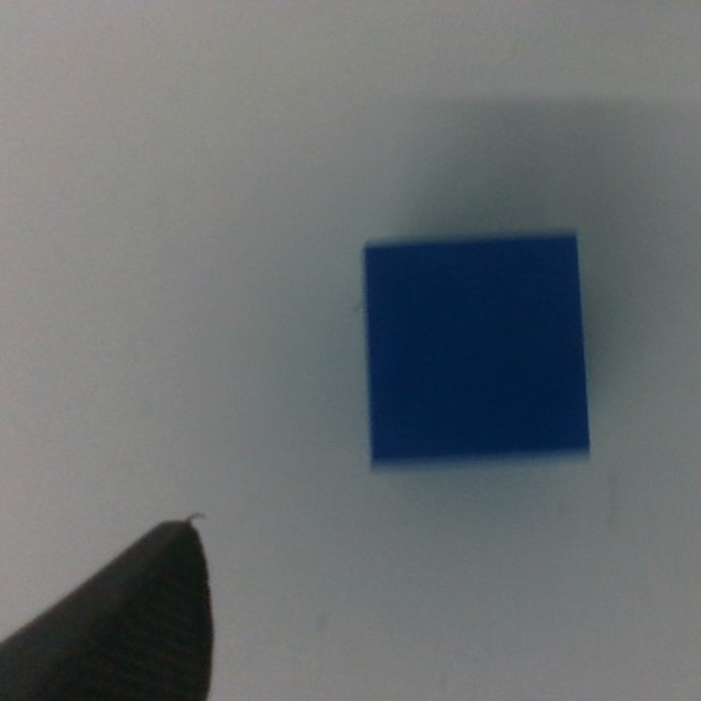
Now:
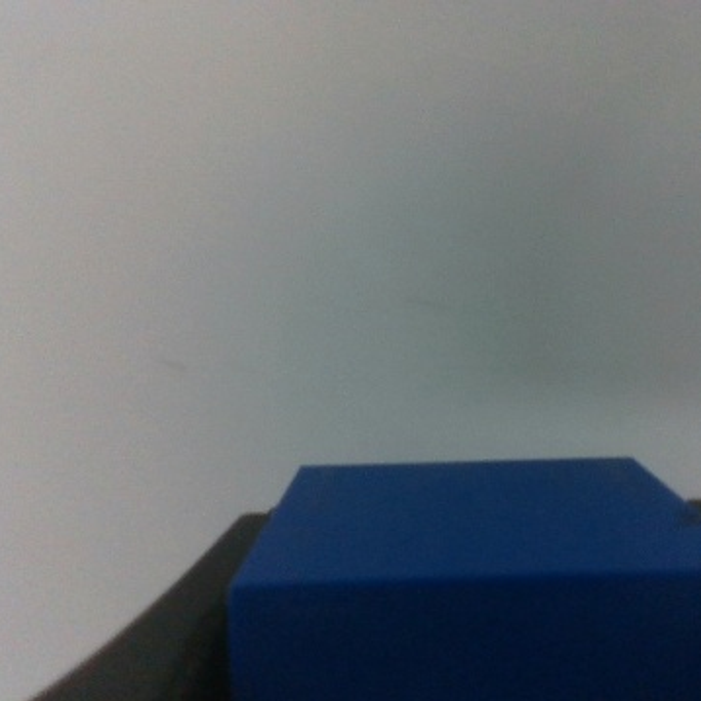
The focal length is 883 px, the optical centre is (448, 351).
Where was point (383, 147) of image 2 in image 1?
[518, 131]
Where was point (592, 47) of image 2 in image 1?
[669, 59]
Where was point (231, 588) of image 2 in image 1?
on the gripper
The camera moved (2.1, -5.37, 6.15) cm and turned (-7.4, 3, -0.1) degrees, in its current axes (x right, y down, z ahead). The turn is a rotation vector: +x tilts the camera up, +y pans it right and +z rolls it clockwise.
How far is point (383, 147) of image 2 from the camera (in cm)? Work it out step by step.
Match in image 1: (518, 131)
Lens distortion: small
With the camera's turn undone = (518, 131) rotated by (7.4, -3, 0.1) degrees = (474, 6)
Parallax in y = 6 − 147 = -141 px
Pixels from centre = 6 − 351 = -345 px
Depth = (focal length × move down − pixels from centre × move ahead) ÷ parallax = (883 × (-5.37) − (-345) × 6.15) ÷ (-141) = (-4741.71 − (-2121.75)) ÷ (-141) = -2619.96 ÷ (-141) = 18.6 cm
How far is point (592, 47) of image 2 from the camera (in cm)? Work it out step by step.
Match in image 1: (669, 59)
Lens distortion: small
With the camera's turn undone = (669, 59) rotated by (7.4, -3, 0.1) degrees = (631, -69)
Parallax in y = -69 − 47 = -116 px
Pixels from centre = -69 − 351 = -420 px
Depth = (focal length × move down − pixels from centre × move ahead) ÷ parallax = (883 × (-5.37) − (-420) × 6.15) ÷ (-116) = (-4741.71 − (-2583)) ÷ (-116) = -2158.71 ÷ (-116) = 18.6 cm
